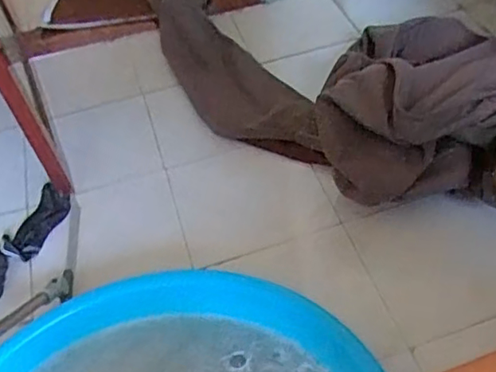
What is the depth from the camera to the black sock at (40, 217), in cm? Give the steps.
Edges: (60, 193), (9, 257)
Physical span across the line of sight ≈ 16.1 cm
Span in the image = √((60 − 9)² + (257 − 193)²) = 82 px
Focal length ≈ 570 px
Distance from the camera = focal length × physical span ÷ span in the image = 570 × 16.1 ÷ 82 = 111.9 cm
